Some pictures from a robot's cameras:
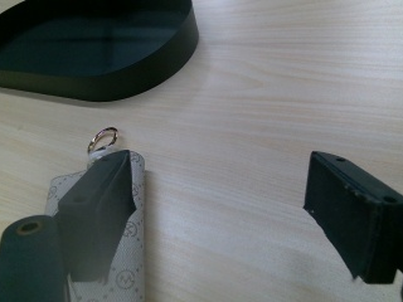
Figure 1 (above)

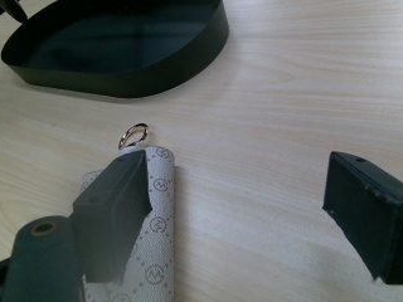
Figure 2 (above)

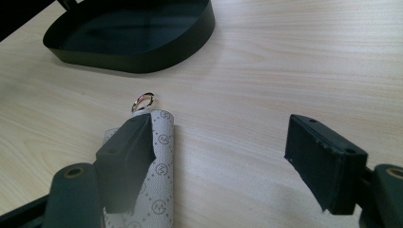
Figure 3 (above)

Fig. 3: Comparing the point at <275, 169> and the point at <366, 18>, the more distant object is the point at <366, 18>.
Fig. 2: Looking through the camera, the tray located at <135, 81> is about 233 mm away.
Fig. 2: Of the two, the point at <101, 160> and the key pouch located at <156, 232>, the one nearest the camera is the key pouch located at <156, 232>.
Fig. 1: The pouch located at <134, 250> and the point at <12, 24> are 390 mm apart.
